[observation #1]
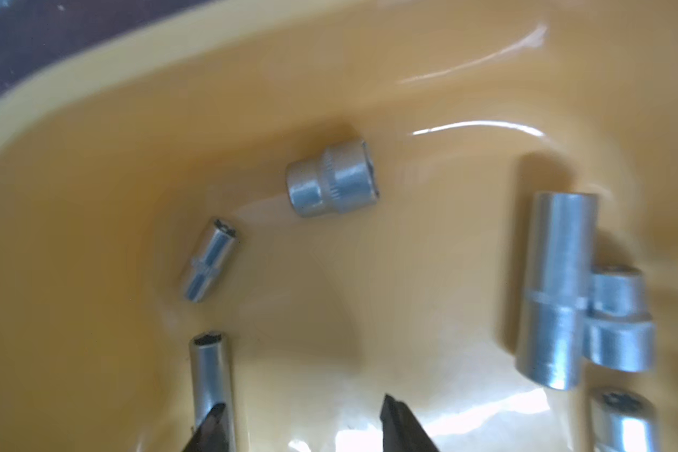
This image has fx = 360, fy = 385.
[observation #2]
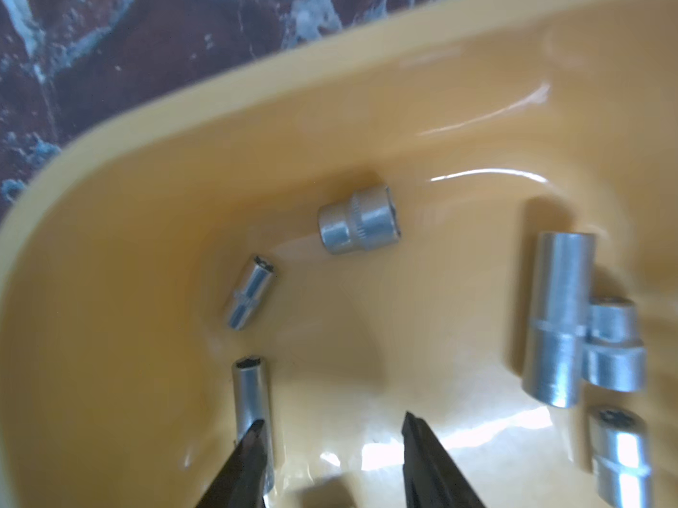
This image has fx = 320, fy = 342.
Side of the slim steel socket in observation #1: right.
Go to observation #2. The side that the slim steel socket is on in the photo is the right.
